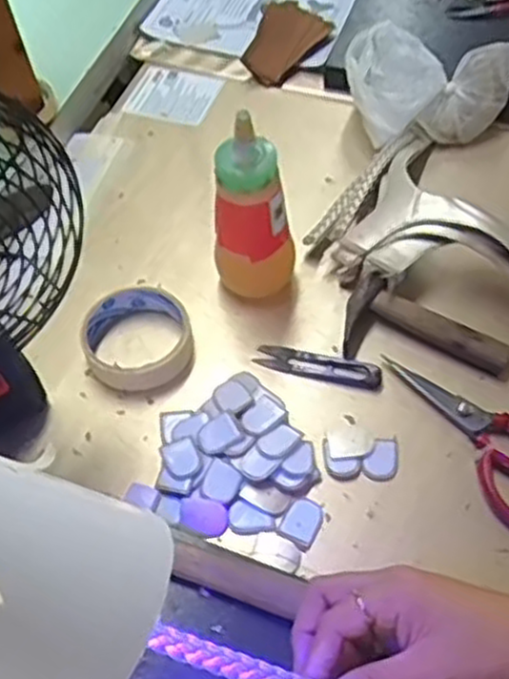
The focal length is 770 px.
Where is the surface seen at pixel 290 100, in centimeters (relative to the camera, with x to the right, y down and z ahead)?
(3.6, -23.7, 80.7)

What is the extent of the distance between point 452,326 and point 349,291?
0.094m

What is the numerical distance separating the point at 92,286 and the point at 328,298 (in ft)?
0.673

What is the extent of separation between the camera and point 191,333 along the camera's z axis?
24.68 inches

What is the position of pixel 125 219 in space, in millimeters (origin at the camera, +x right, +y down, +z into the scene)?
(-118, -107, 718)

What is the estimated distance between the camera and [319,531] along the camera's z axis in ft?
1.708

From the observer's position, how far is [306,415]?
0.571 m

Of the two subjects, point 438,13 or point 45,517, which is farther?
point 438,13

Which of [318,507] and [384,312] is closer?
[318,507]

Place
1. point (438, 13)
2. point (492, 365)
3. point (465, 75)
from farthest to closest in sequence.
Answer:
point (438, 13), point (465, 75), point (492, 365)

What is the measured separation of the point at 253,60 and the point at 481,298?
1.169 ft

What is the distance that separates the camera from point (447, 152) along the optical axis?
2.389ft

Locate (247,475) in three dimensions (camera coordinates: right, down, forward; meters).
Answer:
(-0.005, 0.098, 0.542)

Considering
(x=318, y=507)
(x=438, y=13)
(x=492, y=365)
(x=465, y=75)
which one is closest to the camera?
(x=318, y=507)

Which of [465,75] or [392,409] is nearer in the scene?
[392,409]

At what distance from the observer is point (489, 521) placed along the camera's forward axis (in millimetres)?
520

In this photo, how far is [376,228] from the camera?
25.38 inches

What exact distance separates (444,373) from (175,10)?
53.7cm

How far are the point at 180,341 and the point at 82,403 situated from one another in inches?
3.58

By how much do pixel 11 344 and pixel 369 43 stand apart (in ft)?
1.486

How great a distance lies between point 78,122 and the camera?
79.6 cm

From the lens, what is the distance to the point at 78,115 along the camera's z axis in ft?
2.607

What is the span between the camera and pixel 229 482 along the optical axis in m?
0.539
